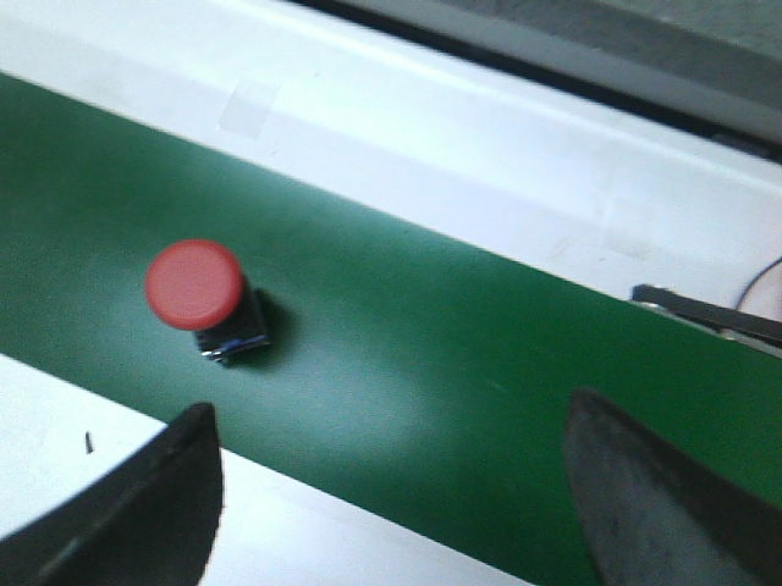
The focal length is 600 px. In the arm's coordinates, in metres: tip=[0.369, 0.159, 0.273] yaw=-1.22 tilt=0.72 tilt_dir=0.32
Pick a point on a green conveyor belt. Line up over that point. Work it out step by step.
Green conveyor belt: at (419, 372)
Where the gripper would land: (392, 479)
Gap right in the picture ≈ 0.014 m
Gap up in the picture ≈ 0.049 m
Picture right, in the arm's axes = (cos(yaw), sin(yaw)) = (cos(-1.22), sin(-1.22)) = (0.344, -0.939)
Picture up, in the arm's axes = (-sin(yaw), cos(yaw)) = (0.939, 0.344)
Move = gap right · picture right + gap up · picture up = 0.014 · (0.344, -0.939) + 0.049 · (0.939, 0.344) = (0.051, 0.004) m
New position = tip + move = (0.369, 0.159) + (0.051, 0.004) = (0.420, 0.163) m
Distance to move = √(0.051² + 0.004²) = 0.051 m
Already lined up (within 0.02 m)? 0.051 ≥ 0.02, so no
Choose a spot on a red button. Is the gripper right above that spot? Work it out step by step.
Red button: at (193, 283)
Where the gripper would land: (392, 479)
Gap right in the picture ≈ -0.073 m
Gap up in the picture ≈ 0.066 m
Picture right, in the arm's axes = (cos(yaw), sin(yaw)) = (cos(-1.22), sin(-1.22)) = (0.344, -0.939)
Picture up, in the arm's axes = (-sin(yaw), cos(yaw)) = (0.939, 0.344)
Move = gap right · picture right + gap up · picture up = -0.073 · (0.344, -0.939) + 0.066 · (0.939, 0.344) = (0.037, 0.091) m
New position = tip + move = (0.369, 0.159) + (0.037, 0.091) = (0.406, 0.250) m
Distance to move = √(0.037² + 0.091²) = 0.098 m
Lined up (within 0.02 m)? 0.098 ≥ 0.02, so no
